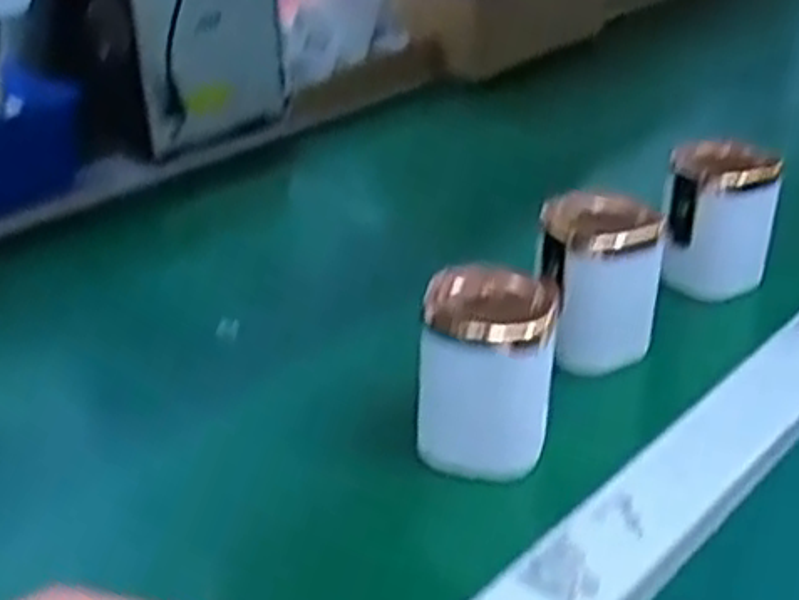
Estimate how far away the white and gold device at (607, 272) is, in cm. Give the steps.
Endpoints: (594, 190), (594, 376)
Real span: about 9.2 cm
Span in pixels = 376 - 190 = 186 px
Focal length: about 1090 px
Distance from the camera = focal length * real span / span in pixels = 1090 * 9.2 / 186 = 53.9 cm
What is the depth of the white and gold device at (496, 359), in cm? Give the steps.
Endpoints: (494, 265), (474, 479)
Real span: about 9.1 cm
Span in pixels = sqrt((494 - 474)^2 + (479 - 265)^2) = 215 px
Distance from the camera = focal length * real span / span in pixels = 1090 * 9.1 / 215 = 46.1 cm
